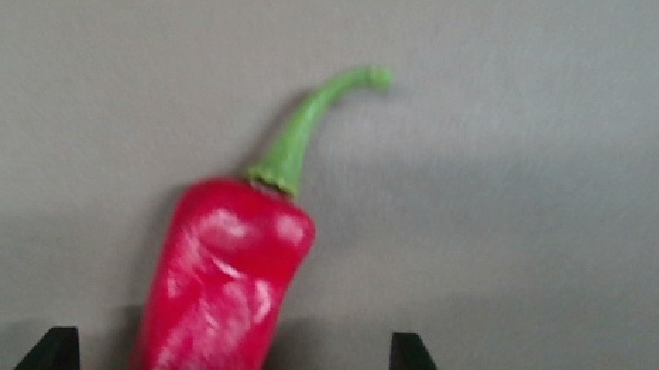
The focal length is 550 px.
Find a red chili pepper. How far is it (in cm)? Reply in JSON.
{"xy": [239, 240], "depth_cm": 15.3}
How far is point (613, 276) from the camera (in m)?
0.20
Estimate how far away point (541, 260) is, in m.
0.20
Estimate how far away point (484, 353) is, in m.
0.19
